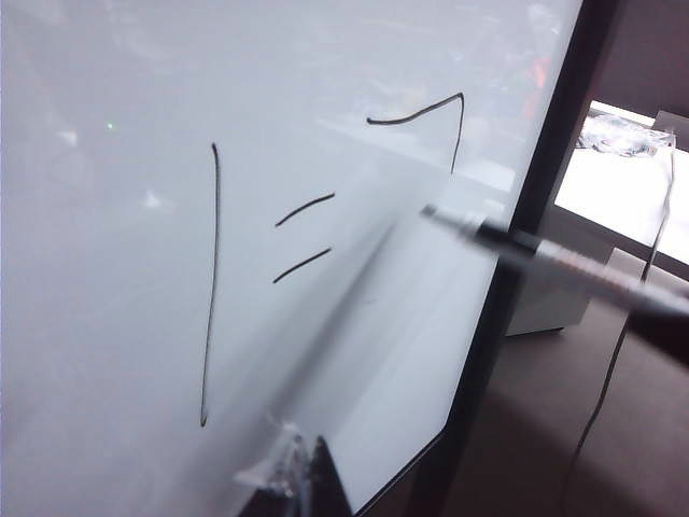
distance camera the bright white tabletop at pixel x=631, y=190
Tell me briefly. The bright white tabletop at pixel x=631, y=190 has a depth from the camera of 37 in.
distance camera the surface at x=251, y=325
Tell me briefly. The surface at x=251, y=325 has a depth from the camera of 8 in.
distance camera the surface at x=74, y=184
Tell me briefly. The surface at x=74, y=184 has a depth from the camera of 5 in.
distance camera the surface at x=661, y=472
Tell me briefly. The surface at x=661, y=472 has a depth from the camera of 52 in.
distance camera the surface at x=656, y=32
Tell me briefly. The surface at x=656, y=32 has a depth from the camera of 50 in.
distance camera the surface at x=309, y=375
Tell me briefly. The surface at x=309, y=375 has a depth from the camera of 10 in.
